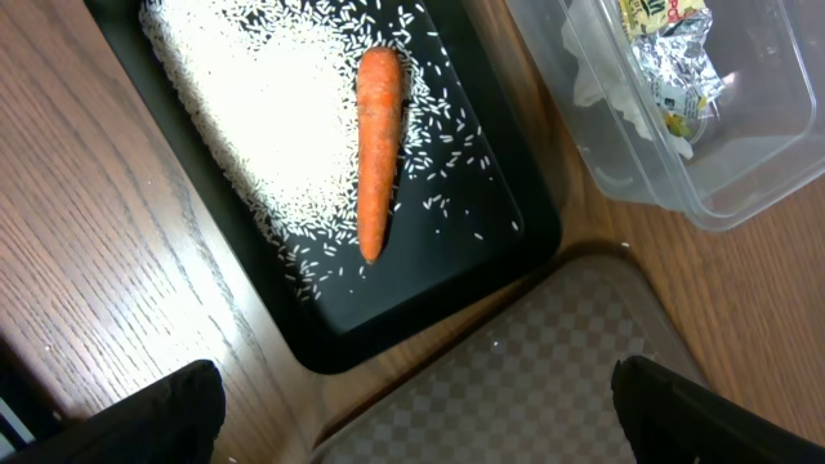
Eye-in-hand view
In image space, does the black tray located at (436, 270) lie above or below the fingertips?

above

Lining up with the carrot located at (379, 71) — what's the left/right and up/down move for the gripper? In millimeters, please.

left by 21 and up by 49

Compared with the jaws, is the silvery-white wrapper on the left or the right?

right

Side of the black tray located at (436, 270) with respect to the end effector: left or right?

right

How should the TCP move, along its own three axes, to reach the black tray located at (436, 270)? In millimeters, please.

right by 15, down by 81 and forward by 182

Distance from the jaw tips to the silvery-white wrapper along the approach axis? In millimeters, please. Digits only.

222

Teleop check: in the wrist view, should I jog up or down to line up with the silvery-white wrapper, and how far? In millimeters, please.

up by 63

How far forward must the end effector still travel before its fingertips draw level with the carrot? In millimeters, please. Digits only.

192

